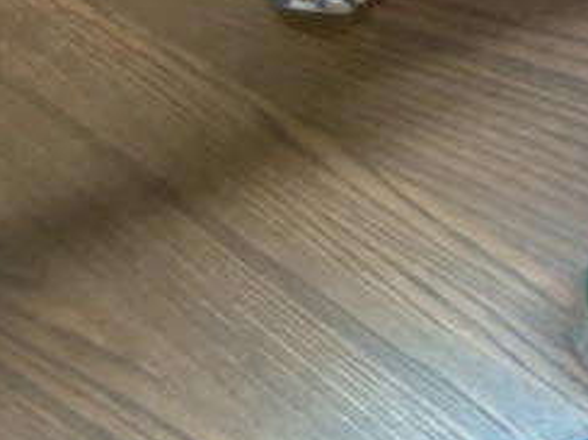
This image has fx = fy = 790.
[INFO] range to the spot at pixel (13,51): 52.2 centimetres.
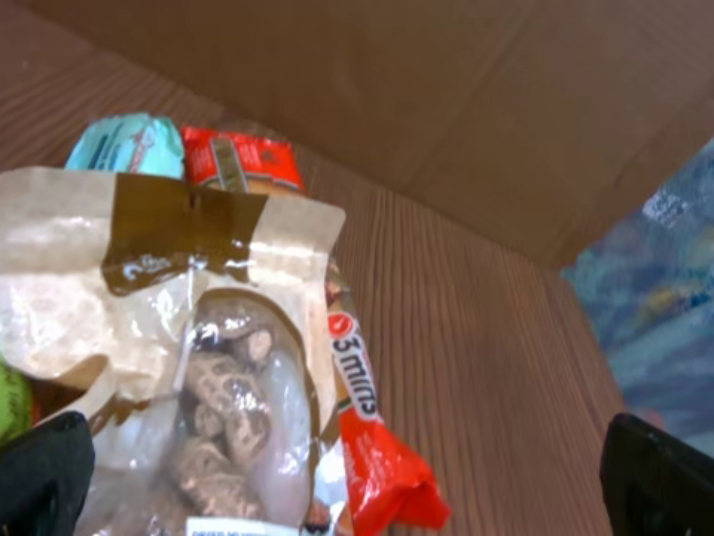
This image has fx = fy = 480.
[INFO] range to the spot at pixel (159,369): 19.3 centimetres.
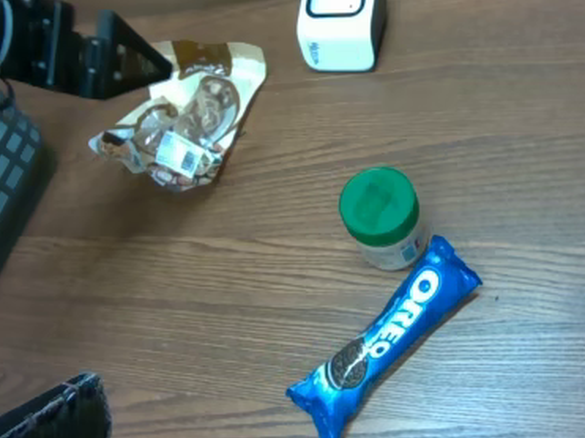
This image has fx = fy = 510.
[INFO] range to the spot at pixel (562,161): 46.5 centimetres.
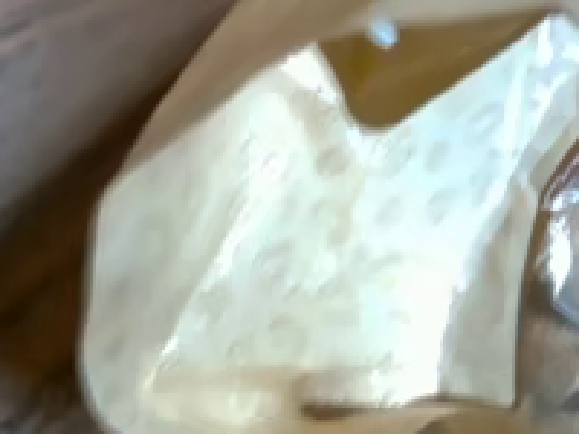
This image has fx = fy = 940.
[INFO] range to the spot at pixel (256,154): 10.7 centimetres.
